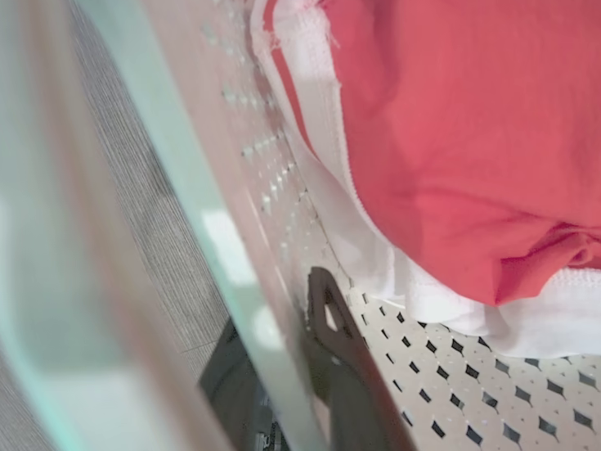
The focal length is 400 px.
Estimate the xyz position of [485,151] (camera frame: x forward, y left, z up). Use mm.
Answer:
(111, -51, 21)

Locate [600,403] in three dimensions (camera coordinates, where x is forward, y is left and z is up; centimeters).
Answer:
(14.1, -10.9, -6.5)

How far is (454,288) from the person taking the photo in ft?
0.43

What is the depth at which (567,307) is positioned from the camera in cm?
14.0

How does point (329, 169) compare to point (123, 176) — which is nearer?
point (329, 169)

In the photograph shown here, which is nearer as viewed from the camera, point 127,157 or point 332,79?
point 332,79

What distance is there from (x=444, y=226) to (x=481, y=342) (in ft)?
0.23

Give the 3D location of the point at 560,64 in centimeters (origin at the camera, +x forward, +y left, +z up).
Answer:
(10.6, -6.9, 4.3)

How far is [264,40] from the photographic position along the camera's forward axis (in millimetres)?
106

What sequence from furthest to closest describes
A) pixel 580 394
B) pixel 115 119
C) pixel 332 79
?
pixel 115 119 > pixel 580 394 > pixel 332 79

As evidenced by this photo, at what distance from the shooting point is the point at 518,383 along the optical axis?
5.95 inches

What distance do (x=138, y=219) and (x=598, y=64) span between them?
1.264ft

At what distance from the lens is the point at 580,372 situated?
148mm

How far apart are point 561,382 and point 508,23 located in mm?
127

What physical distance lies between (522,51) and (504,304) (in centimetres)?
8.7

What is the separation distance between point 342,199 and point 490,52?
5.7cm

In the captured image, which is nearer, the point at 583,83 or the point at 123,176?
the point at 583,83

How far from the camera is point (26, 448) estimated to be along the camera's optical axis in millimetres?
481

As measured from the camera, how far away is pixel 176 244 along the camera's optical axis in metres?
0.41

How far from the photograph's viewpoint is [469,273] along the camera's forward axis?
0.430 ft

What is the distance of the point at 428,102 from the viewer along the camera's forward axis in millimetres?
104

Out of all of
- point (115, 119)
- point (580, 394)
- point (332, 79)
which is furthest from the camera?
point (115, 119)

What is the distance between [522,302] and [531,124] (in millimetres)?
67
